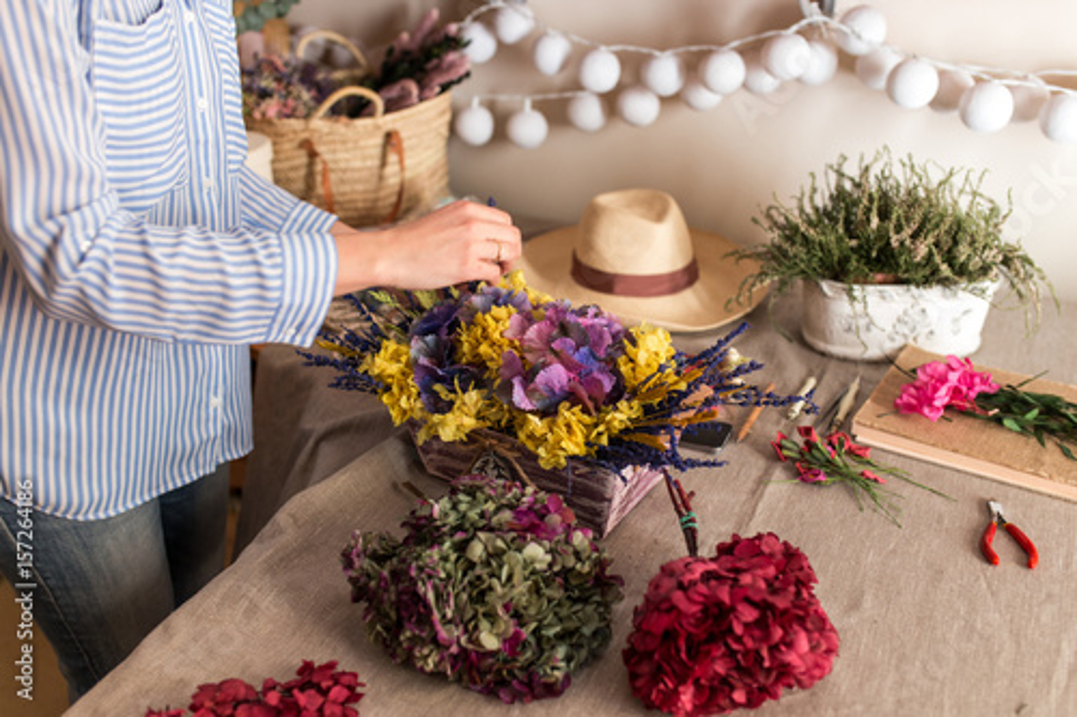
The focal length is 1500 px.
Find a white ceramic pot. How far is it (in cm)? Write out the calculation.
Pixel: (892, 319)
Edge pixels: (804, 319), (985, 317)
Apparent span = sqrt((985 - 804)**2 + (319 - 317)**2) = 181 px
Actual span ~ 21.3 cm
Distance = focal length * actual span / apparent span = 1500 * 21.3 / 181 = 176.5 cm
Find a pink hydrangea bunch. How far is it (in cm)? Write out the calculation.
Pixel: (944, 388)
Edge pixels: (894, 401), (989, 377)
Apparent span = sqrt((989 - 894)**2 + (401 - 377)**2) = 98 px
Actual span ~ 10.7 cm
Distance = focal length * actual span / apparent span = 1500 * 10.7 / 98 = 163.8 cm
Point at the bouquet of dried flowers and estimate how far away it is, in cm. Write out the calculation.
Pixel: (535, 375)
Edge pixels: (319, 341), (785, 401)
Apparent span = sqrt((785 - 319)**2 + (401 - 341)**2) = 470 px
Actual span ~ 46.0 cm
Distance = focal length * actual span / apparent span = 1500 * 46.0 / 470 = 146.8 cm
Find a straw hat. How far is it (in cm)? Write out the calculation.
Pixel: (640, 263)
Edge pixels: (526, 242), (763, 291)
Apparent span = sqrt((763 - 526)**2 + (291 - 242)**2) = 242 px
Actual span ~ 30.9 cm
Distance = focal length * actual span / apparent span = 1500 * 30.9 / 242 = 191.5 cm
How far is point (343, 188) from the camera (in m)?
2.14
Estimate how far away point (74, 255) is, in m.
1.32
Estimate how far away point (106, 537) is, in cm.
154.7
